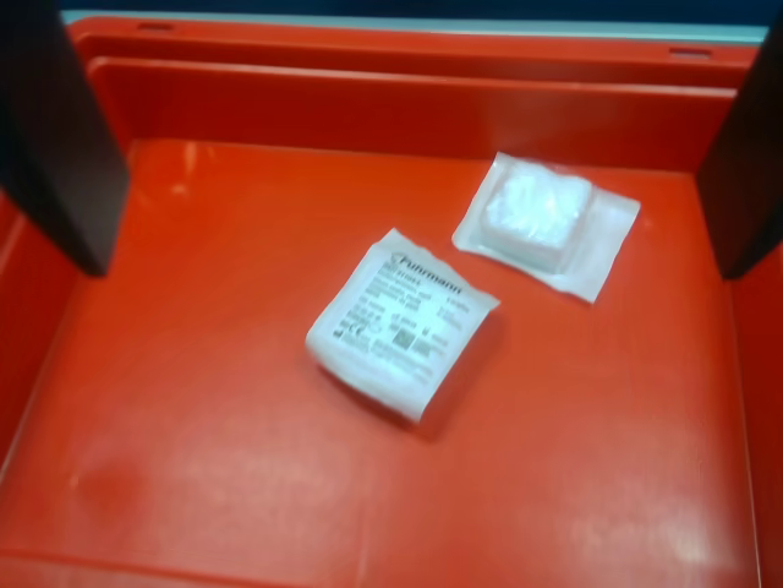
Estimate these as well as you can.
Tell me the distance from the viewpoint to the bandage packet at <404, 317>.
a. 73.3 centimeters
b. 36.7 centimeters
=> b.
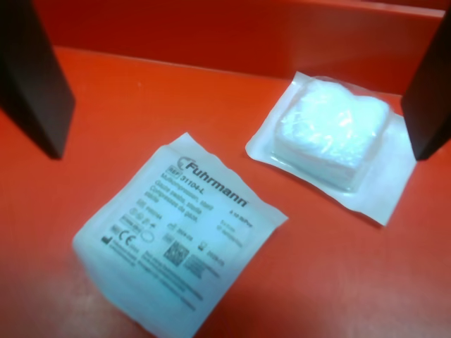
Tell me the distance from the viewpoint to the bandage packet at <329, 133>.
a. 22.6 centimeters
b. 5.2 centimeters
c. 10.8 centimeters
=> a.
